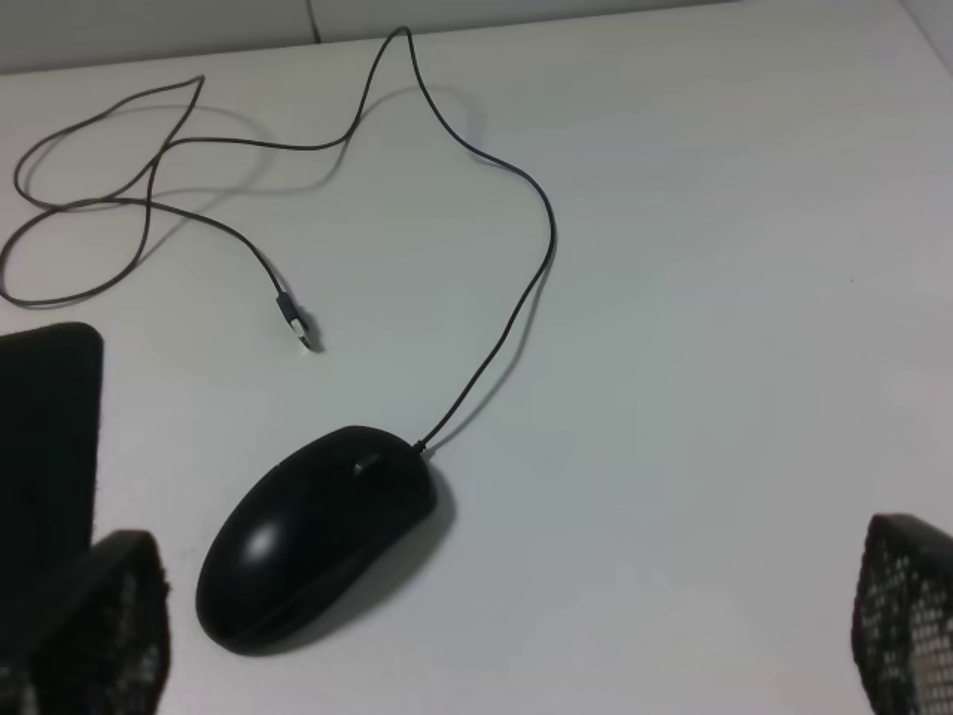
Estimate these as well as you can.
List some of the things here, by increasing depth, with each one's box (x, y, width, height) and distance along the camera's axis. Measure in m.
black computer mouse: [197, 426, 239, 228], 0.366 m
black mouse pad: [0, 323, 103, 279], 0.466 m

